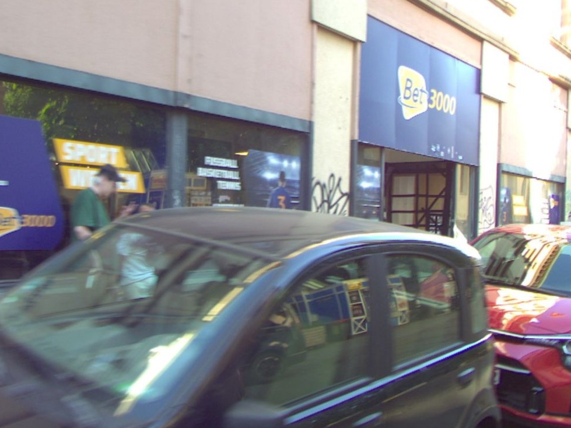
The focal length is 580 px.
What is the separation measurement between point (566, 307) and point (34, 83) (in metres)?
4.54

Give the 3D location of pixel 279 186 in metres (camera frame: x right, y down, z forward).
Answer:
(-0.09, -0.34, 7.53)

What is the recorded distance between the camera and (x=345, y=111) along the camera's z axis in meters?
8.67

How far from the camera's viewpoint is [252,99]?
22.9 ft

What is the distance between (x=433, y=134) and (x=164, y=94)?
241 inches

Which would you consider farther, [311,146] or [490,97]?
[490,97]

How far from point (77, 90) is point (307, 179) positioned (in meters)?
3.63

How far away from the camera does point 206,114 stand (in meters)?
6.48

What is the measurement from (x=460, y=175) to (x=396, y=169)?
1196 millimetres

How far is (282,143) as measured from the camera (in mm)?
8154

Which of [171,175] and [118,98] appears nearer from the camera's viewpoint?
[118,98]

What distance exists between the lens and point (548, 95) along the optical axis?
612 inches

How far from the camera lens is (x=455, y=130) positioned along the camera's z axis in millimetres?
11382

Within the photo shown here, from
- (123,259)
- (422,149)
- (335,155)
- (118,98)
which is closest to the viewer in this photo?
(123,259)

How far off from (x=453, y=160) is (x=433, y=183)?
56 centimetres

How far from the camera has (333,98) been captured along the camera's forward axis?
842cm

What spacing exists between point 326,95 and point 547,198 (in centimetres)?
978

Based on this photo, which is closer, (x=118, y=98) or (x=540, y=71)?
(x=118, y=98)

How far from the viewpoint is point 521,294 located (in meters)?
4.92

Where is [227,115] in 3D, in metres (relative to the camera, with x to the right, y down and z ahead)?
(-0.67, -1.09, 6.68)

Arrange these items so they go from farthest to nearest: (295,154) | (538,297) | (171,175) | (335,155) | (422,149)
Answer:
(422,149), (335,155), (295,154), (171,175), (538,297)

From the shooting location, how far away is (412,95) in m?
10.1

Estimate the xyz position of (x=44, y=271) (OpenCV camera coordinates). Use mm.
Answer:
(-1069, 246, 2432)
